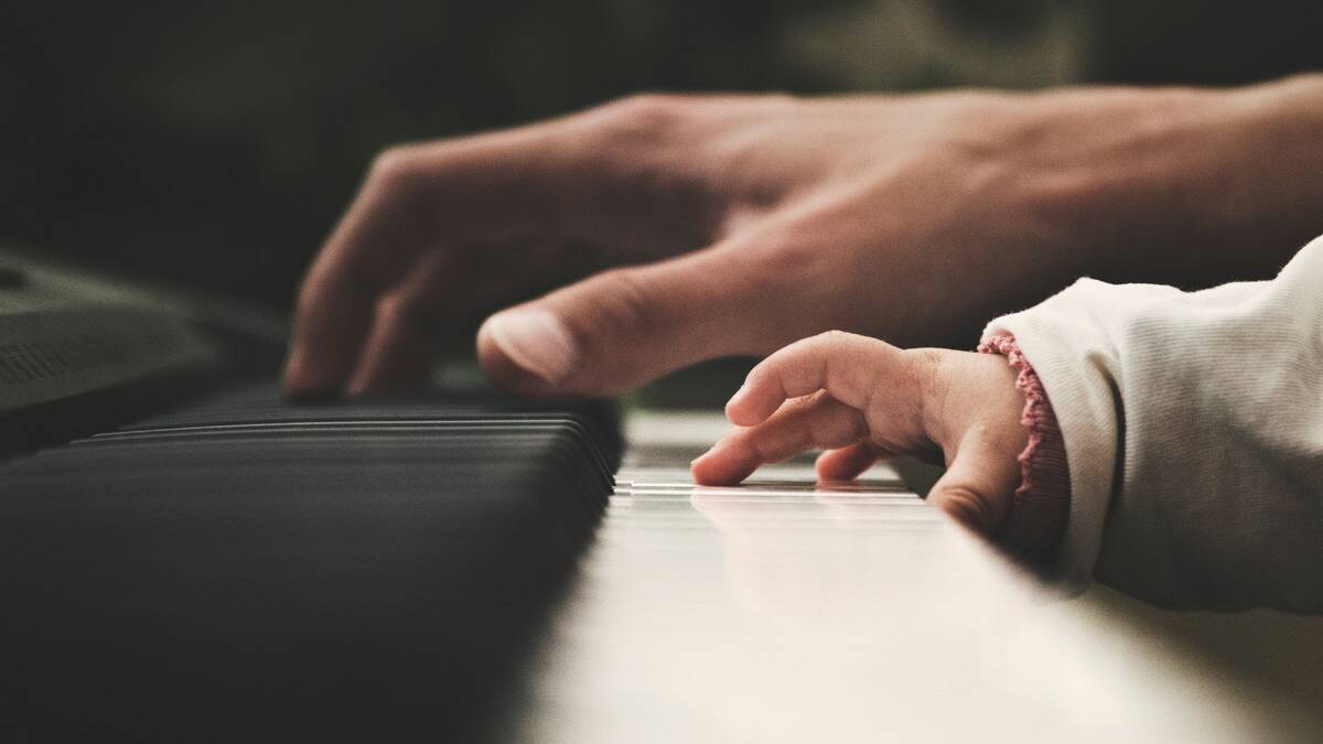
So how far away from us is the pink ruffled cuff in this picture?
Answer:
approximately 36.8 cm
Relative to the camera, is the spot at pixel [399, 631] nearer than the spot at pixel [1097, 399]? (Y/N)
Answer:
Y
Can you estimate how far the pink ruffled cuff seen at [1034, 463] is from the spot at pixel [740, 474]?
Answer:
approximately 8.1 cm
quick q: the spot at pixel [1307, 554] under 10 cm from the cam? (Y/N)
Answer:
N
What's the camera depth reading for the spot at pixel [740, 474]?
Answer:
approximately 41.8 cm
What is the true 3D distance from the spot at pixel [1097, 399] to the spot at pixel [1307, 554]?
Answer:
approximately 5.7 cm
